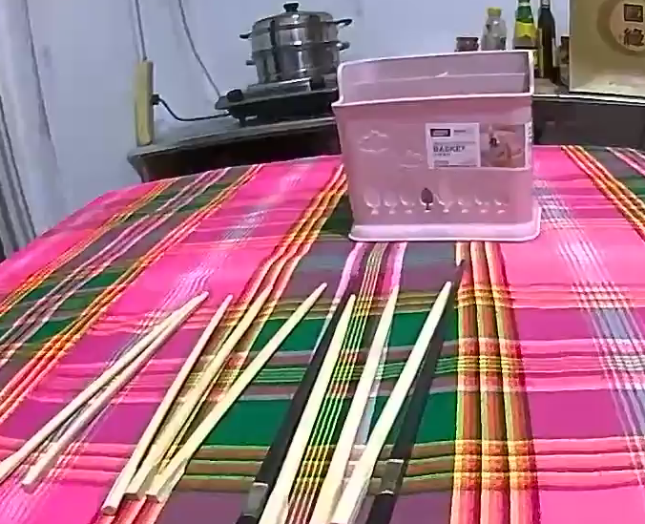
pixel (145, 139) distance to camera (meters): 1.56
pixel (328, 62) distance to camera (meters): 1.54
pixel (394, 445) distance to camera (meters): 0.22
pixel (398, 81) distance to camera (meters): 0.45
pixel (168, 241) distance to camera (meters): 0.55
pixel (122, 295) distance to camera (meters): 0.44
